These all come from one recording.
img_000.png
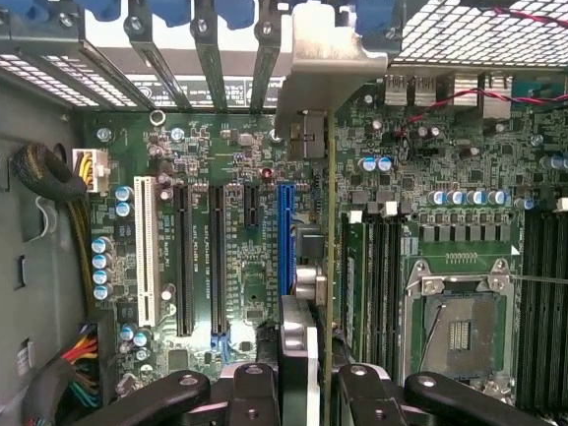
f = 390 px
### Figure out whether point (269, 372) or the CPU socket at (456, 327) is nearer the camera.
Point (269, 372).

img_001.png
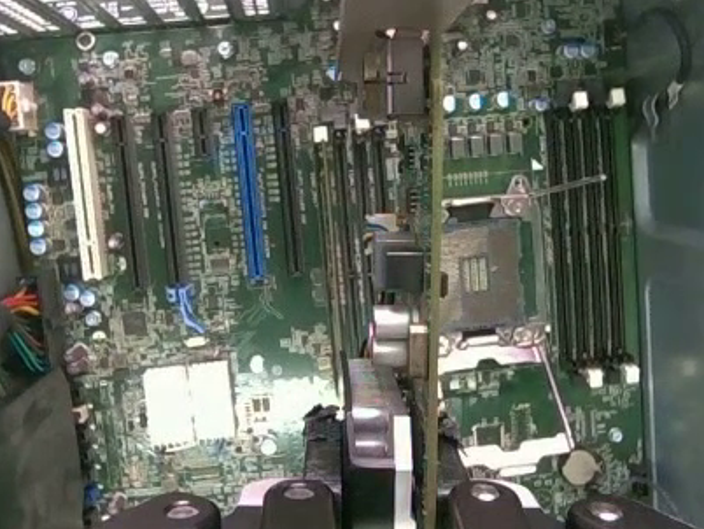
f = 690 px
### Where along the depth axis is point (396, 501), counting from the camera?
About 12.0 centimetres.

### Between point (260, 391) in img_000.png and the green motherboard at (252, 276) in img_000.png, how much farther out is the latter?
About 14.4 centimetres.

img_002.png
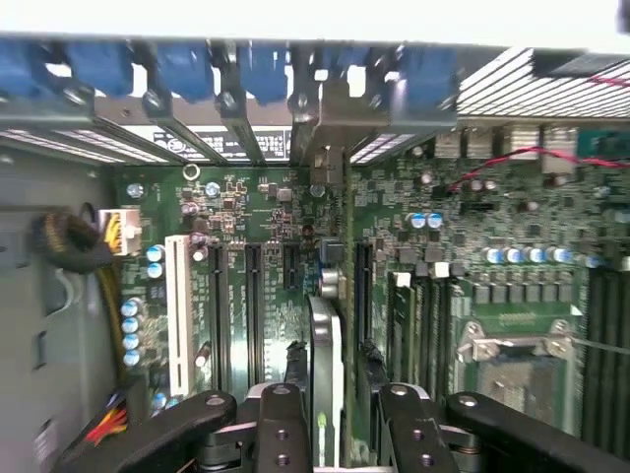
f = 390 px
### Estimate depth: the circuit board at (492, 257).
About 22.3 centimetres.

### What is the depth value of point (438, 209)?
About 22.4 centimetres.

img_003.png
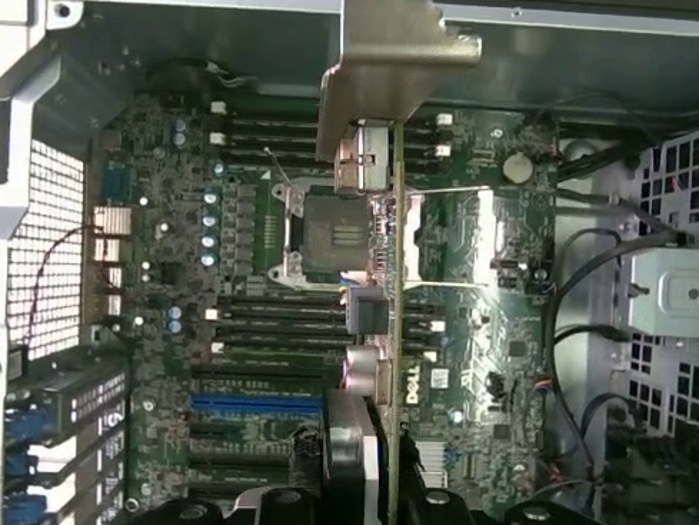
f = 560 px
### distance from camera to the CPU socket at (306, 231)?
About 37.9 centimetres.

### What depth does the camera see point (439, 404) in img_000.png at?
About 9.2 centimetres.

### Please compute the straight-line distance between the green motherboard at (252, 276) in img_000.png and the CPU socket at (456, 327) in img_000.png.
About 13.9 centimetres.

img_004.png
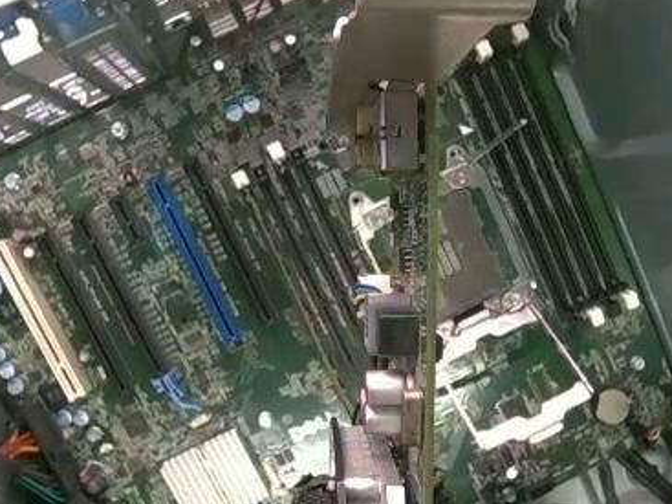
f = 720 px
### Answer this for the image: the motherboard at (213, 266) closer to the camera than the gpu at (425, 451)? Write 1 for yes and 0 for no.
0

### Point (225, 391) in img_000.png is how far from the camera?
About 10.1 centimetres.

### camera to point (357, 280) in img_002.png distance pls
About 21.8 centimetres.

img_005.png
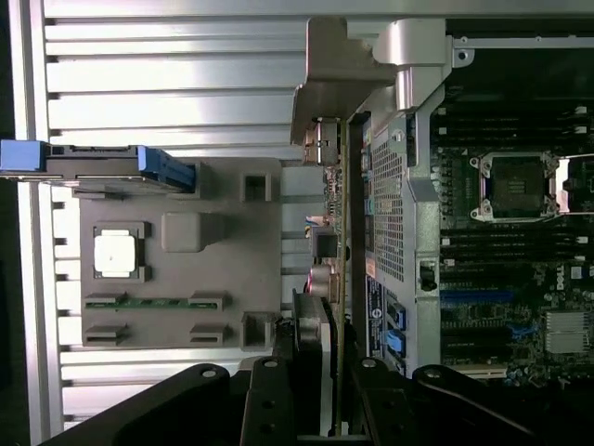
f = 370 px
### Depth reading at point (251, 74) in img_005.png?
About 39.9 centimetres.

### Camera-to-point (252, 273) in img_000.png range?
About 23.7 centimetres.

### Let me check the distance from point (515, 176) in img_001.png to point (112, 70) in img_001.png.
About 21.7 centimetres.

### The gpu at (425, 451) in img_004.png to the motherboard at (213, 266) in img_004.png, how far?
About 25.7 centimetres.

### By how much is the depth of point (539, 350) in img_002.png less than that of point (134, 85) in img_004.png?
11.7 centimetres.

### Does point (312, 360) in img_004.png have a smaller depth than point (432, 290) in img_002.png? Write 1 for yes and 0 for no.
0

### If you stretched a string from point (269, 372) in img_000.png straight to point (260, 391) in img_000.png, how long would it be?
About 1.2 centimetres.

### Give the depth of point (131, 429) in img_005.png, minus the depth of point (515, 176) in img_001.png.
-29.2 centimetres.

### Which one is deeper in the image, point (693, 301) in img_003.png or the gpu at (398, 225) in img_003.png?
Point (693, 301) in img_003.png.

